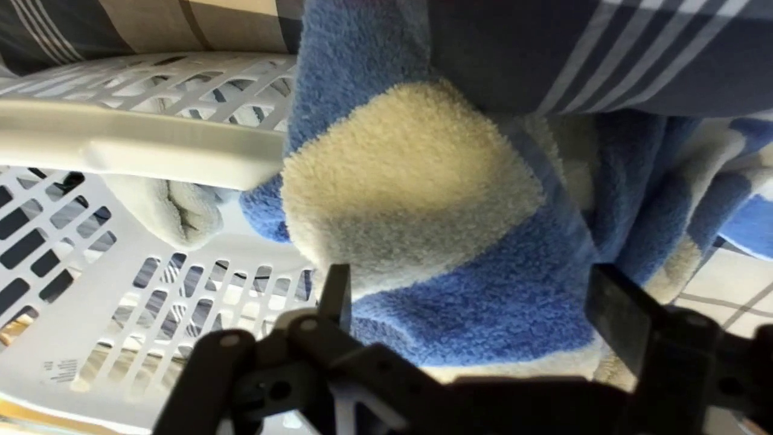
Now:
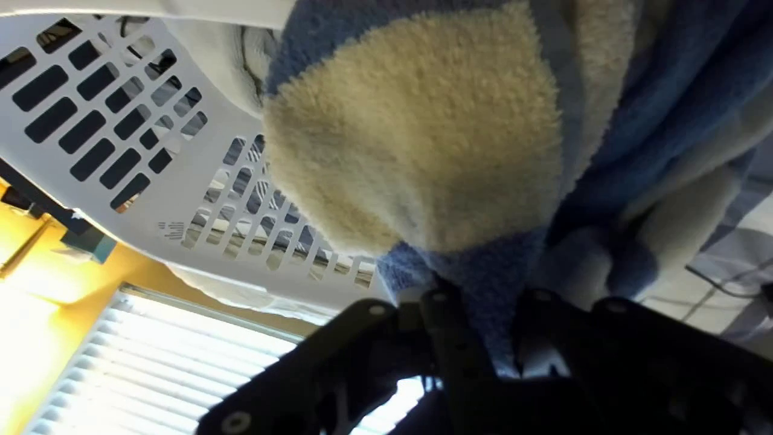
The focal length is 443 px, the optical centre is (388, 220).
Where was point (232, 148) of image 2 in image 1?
[146, 266]
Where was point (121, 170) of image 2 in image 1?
[3, 304]
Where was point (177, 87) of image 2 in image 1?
[84, 205]
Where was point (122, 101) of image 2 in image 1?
[17, 223]
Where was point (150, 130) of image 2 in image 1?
[48, 252]
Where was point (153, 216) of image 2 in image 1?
[38, 355]
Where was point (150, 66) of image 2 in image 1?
[53, 185]
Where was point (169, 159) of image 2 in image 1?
[69, 282]
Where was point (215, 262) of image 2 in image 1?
[111, 406]
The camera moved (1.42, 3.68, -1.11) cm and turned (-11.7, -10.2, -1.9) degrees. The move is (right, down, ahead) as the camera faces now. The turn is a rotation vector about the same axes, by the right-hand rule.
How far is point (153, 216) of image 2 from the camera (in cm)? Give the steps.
Match in image 1: (38, 355)
Lens distortion: small
Corrected for the turn = (38, 355) rotated by (11.7, 10.2, 1.9) degrees = (158, 243)
Parallax in y = 243 - 216 = 27 px
Pixels from centre = 243 - 220 = 23 px
Depth = (focal length · move down - pixels from centre · move ahead) / parallax = (443 · 3.68 - 23 · (-1.11)) / 27 = (1630.24 - (-25.53)) / 27 = 1655.77 / 27 = 61.3 cm
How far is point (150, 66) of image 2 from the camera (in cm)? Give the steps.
Match in image 1: (53, 185)
Lens distortion: small
Corrected for the turn = (53, 185) rotated by (11.7, 10.2, 1.9) degrees = (156, 91)
Parallax in y = 91 - 66 = 25 px
Pixels from centre = 91 - 220 = -129 px
Depth = (focal length · move down - pixels from centre · move ahead) / parallax = (443 · 3.68 - (-129) · (-1.11)) / 25 = (1630.24 - 143.19) / 25 = 1487.05 / 25 = 59.5 cm
